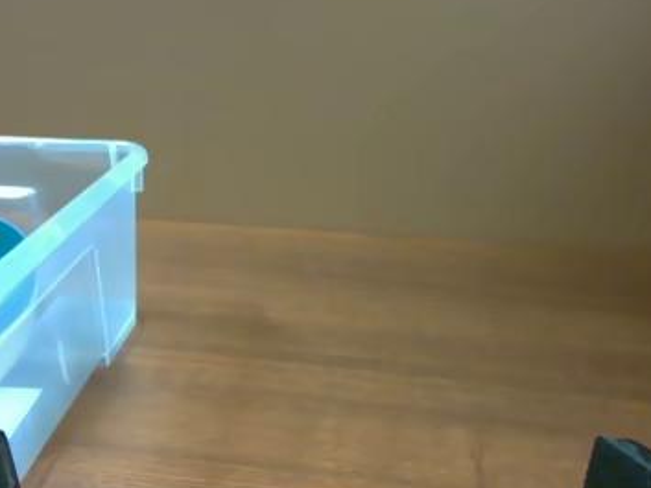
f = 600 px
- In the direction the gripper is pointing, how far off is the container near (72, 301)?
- 23.3 cm
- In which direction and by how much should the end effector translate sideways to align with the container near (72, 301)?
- left 14.6 cm
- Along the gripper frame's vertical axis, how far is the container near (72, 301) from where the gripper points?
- down 10.6 cm
